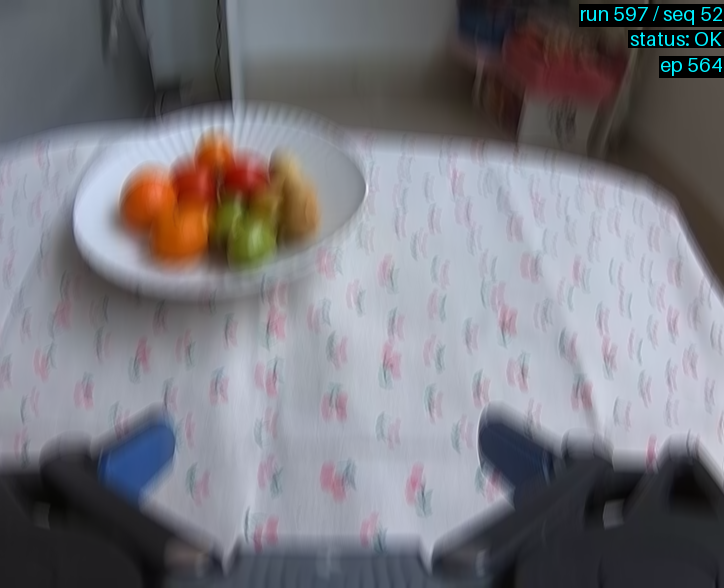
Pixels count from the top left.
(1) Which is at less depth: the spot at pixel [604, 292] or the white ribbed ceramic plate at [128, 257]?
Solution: Going with the white ribbed ceramic plate at [128, 257].
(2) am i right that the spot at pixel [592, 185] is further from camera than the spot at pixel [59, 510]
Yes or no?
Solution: yes
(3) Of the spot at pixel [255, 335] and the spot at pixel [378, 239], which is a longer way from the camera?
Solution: The spot at pixel [378, 239] is the farther one.
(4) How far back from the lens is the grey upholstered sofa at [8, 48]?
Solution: The depth is 391 millimeters.
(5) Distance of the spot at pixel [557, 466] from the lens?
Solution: 89 millimeters, roughly.
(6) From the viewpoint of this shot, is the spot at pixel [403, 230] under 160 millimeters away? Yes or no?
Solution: no
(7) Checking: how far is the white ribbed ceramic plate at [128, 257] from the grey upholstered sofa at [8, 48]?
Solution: Straight line: 408 millimeters.
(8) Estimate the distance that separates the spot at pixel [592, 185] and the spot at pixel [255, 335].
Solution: I'd say 360 millimeters.
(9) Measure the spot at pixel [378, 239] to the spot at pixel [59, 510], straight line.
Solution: Looks like 301 millimeters.
